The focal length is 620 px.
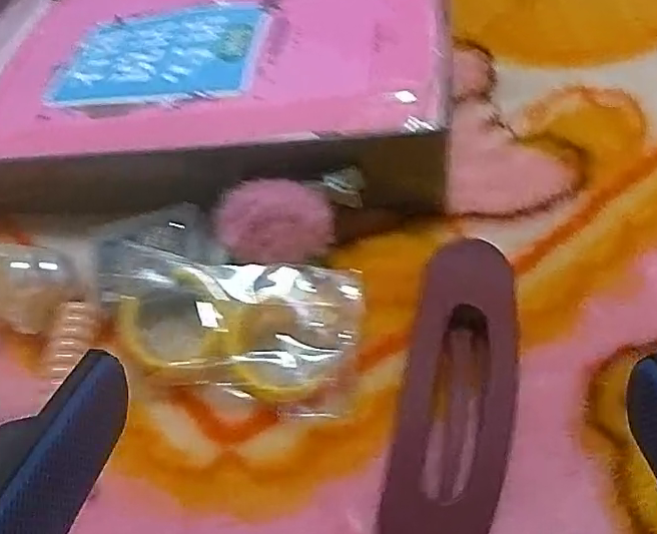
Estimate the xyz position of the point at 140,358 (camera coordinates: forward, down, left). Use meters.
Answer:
(0.194, 0.031, 0.061)

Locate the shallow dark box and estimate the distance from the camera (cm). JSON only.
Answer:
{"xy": [183, 172], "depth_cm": 22.9}

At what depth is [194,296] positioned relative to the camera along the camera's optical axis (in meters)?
0.202

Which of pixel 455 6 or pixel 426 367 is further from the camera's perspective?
pixel 455 6

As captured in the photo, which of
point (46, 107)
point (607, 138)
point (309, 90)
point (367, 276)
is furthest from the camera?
point (46, 107)

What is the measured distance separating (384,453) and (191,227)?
0.105 m

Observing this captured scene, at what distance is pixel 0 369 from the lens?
21.4cm

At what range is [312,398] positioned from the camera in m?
0.193

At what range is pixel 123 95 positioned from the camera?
0.306m

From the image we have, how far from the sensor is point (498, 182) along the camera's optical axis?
0.794ft

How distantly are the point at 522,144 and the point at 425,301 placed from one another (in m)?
0.105

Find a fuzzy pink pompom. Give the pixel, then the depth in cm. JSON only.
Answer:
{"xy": [273, 222], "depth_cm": 21.1}

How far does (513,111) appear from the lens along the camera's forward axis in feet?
0.871

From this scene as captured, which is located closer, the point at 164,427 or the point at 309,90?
the point at 164,427

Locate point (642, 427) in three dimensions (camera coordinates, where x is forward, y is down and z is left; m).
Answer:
(0.105, 0.033, -0.059)

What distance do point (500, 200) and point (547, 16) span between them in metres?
0.140

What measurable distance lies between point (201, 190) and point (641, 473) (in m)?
0.185

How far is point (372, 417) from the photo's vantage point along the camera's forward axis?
188mm

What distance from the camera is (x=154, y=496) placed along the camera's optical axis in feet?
0.586
